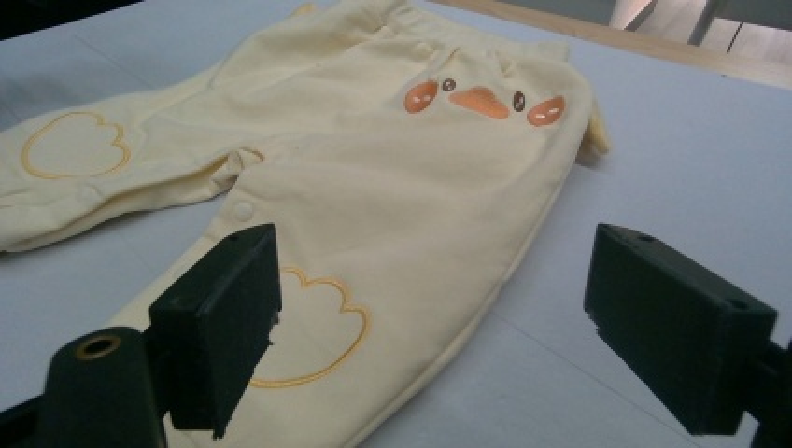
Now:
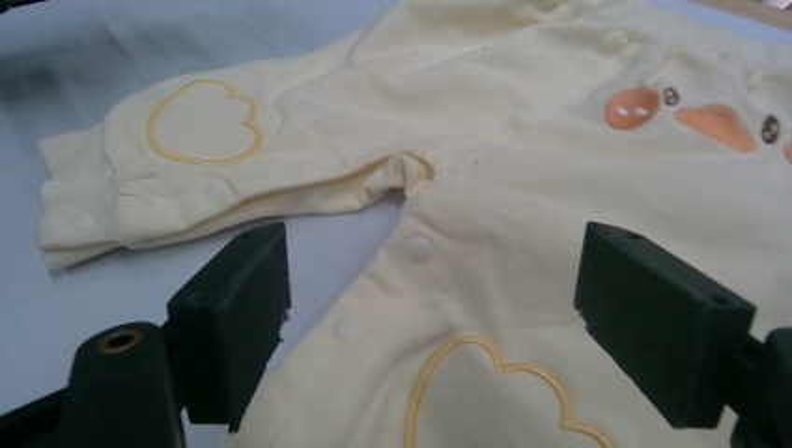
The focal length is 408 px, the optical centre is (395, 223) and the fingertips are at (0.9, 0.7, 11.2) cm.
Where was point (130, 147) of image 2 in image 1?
[4, 171]
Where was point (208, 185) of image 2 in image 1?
[77, 192]
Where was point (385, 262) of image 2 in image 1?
[218, 224]
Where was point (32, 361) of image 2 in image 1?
out of view
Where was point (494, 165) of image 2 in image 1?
[309, 148]
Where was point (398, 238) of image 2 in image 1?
[227, 206]
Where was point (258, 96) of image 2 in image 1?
[126, 121]
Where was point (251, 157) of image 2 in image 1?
[120, 169]
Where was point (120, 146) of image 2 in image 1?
out of view
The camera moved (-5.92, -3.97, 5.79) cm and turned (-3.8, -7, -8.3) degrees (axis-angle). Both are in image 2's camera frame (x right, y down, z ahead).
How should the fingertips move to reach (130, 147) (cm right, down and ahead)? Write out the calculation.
In image 1: (4, 171)
Lens distortion: small
Without the rotation = (4, 171) rotated by (3.8, 7, 8.3) degrees = (97, 102)
Shift in y = 102 - 147 = -45 px
Pixels from centre = 102 - 223 = -121 px
Depth = (focal length * move down - pixels from centre * move ahead) / shift = (408 * (-3.97) - (-121) * 5.79) / (-45) = (-1619.76 - (-700.59)) / (-45) = -919.17 / (-45) = 20.4 cm
Right of the camera: about -13.4 cm
Down from the camera: about -3.9 cm
Offset = (right, down, depth) - fingertips = (-13.4, -3.9, 20.4) - (0.9, 0.7, 11.2) = (-14.3, -4.6, 9.2) cm
Between the fingers? no
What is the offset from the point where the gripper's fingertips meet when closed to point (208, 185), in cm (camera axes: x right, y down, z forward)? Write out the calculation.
In image 1: (77, 192)
Lens distortion: small
Without the rotation = (77, 192) rotated by (3.8, 7, 8.3) degrees = (157, 129)
Shift in y = 129 - 185 = -56 px
Pixels from centre = 129 - 223 = -94 px
Depth = (focal length * move down - pixels from centre * move ahead) / shift = (408 * (-3.97) - (-94) * 5.79) / (-56) = (-1619.76 - (-544.26)) / (-56) = -1075.5 / (-56) = 19.2 cm
Right of the camera = (x - centre x) * depth / focal length = (208 - 395) * 19.2 / 408 = -8.8 cm
Down from the camera = (y - centre y) * depth / focal length = (185 - 223) * 19.2 / 408 = -1.8 cm
Offset = (right, down, depth) - fingertips = (-8.8, -1.8, 19.2) - (0.9, 0.7, 11.2) = (-9.7, -2.5, 8.0) cm
Between the fingers? no
